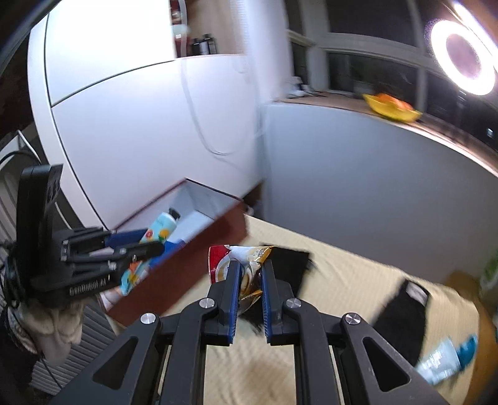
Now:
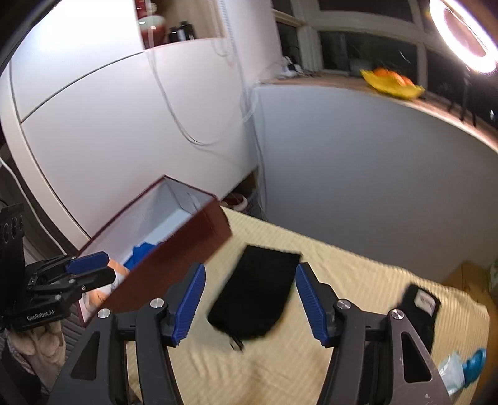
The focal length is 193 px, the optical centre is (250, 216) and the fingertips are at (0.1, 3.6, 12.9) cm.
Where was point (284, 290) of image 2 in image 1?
[297, 281]
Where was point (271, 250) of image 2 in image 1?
[285, 248]
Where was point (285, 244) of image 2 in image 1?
[296, 244]
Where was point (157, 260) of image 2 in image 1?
[179, 258]
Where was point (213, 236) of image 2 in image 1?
[232, 234]
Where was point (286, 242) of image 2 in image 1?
[296, 242]
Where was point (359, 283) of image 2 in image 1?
[359, 277]
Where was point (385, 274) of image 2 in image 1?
[380, 270]
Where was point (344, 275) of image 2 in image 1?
[347, 271]
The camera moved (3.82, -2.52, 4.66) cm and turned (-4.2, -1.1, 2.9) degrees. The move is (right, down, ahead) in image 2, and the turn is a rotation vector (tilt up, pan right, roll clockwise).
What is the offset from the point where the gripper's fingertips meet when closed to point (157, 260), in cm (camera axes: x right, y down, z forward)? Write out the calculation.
In image 1: (179, 258)
Lens distortion: too large to triangulate
Depth by eye ≈ 24.1 cm
Right of the camera ≈ -12.9 cm
Down from the camera ≈ 6.1 cm
Offset = (right, down, depth) − fingertips = (-12.9, 6.1, 24.1) − (0.1, 3.6, 12.9) = (-13.0, 2.5, 11.2) cm
Would the fingertips close on that exact spot? no
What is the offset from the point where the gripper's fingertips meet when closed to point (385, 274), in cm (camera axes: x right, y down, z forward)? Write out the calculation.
In image 1: (380, 270)
Lens distortion: too large to triangulate
Depth by eye ≈ 24.2 cm
Right of the camera ≈ 21.6 cm
Down from the camera ≈ 9.3 cm
Offset = (right, down, depth) − fingertips = (21.6, 9.3, 24.2) − (0.1, 3.6, 12.9) = (21.5, 5.7, 11.3) cm
Would the fingertips close on that exact spot? no
